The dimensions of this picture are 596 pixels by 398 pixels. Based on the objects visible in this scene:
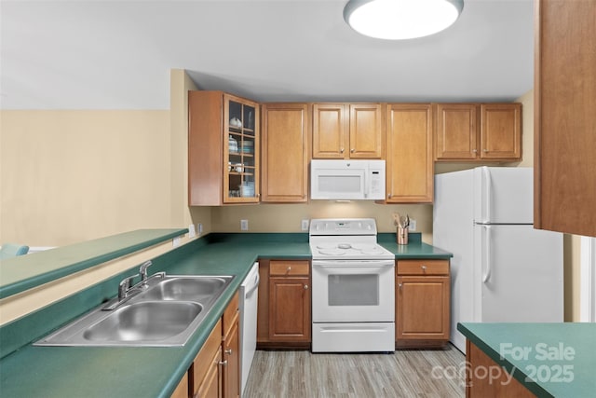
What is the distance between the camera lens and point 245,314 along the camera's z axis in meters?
2.09

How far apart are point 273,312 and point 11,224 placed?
3.08 metres

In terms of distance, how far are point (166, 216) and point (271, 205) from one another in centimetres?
121

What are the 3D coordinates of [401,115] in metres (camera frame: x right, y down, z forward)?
(1.03, -0.83, 3.16)

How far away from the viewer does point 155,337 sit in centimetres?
148

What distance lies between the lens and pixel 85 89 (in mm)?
2961

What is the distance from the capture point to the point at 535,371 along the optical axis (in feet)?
2.90

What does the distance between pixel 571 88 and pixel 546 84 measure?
0.07 m

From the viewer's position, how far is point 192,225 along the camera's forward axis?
279 cm

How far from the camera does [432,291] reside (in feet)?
9.32

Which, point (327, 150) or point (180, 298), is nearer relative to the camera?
point (180, 298)

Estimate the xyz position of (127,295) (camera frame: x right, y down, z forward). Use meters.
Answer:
(-0.84, 0.47, 1.56)

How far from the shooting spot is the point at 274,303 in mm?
2824

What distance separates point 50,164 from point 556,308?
16.5 feet

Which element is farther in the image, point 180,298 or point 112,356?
point 180,298

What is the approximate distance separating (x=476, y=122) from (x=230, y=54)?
96.5 inches

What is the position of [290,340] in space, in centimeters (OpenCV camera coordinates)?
(-7, 125, 281)

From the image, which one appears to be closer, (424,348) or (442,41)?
(442,41)

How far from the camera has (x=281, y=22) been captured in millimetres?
1829

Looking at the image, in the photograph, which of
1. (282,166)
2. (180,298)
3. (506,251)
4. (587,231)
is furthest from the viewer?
(282,166)

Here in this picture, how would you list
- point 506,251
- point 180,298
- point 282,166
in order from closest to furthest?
1. point 180,298
2. point 506,251
3. point 282,166

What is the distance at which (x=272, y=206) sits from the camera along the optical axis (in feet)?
11.4

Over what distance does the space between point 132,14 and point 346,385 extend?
276cm
